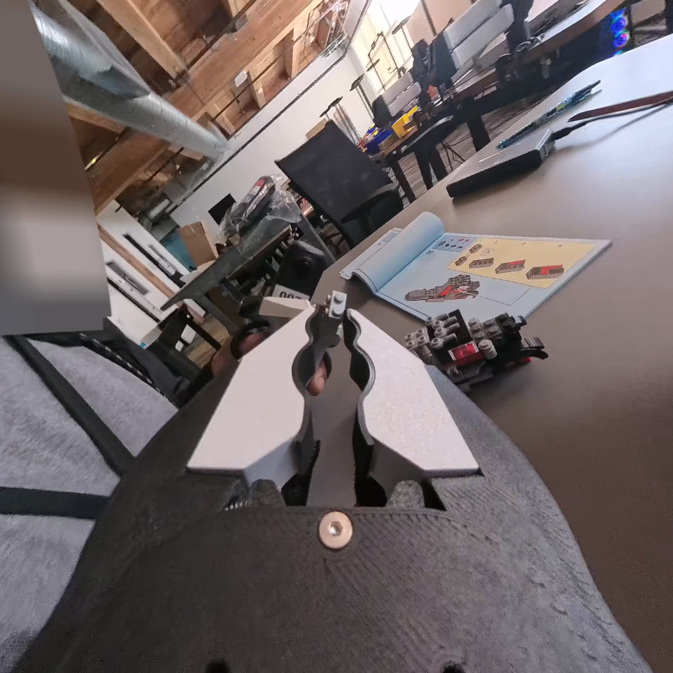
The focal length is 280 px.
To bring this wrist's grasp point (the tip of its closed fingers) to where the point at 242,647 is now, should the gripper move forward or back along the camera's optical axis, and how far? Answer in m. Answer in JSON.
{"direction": "back", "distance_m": 0.115}

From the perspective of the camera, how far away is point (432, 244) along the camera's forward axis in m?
0.381

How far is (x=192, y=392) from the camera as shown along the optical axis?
1.030 feet

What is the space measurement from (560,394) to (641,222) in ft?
0.516

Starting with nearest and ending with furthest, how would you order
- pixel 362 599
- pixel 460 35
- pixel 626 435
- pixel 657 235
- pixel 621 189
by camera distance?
pixel 362 599 → pixel 626 435 → pixel 657 235 → pixel 621 189 → pixel 460 35

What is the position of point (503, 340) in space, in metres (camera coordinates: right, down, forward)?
(0.104, 0.003, 0.176)

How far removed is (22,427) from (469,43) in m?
1.407

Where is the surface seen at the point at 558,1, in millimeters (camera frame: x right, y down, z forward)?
(730, -1099, 926)

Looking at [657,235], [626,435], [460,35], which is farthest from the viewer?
[460,35]

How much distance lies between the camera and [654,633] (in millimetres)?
93

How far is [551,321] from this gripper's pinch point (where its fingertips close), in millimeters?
156

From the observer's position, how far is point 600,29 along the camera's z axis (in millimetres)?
864

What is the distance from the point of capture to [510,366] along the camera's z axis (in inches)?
7.43

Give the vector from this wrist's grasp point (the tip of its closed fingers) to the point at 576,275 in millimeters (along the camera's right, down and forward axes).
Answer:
(179, -31, 57)

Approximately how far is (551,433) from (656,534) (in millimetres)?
49

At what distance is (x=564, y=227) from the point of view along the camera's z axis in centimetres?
25.1

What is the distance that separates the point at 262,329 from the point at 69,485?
16.4 centimetres

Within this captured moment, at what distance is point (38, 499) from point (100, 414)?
0.247 ft

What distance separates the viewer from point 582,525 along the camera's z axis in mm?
119

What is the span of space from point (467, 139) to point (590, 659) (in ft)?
16.334

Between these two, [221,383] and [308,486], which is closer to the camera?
[221,383]

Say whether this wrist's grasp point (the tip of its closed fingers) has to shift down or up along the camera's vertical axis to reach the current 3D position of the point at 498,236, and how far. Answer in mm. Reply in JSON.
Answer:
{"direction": "up", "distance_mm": 92}

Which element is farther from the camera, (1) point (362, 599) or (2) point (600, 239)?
(2) point (600, 239)

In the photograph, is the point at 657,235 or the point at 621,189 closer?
the point at 657,235

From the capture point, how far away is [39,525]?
0.165 m

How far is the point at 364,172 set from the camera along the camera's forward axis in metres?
1.273

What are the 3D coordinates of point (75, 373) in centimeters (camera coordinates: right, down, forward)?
(-22.4, 3.2, 24.2)
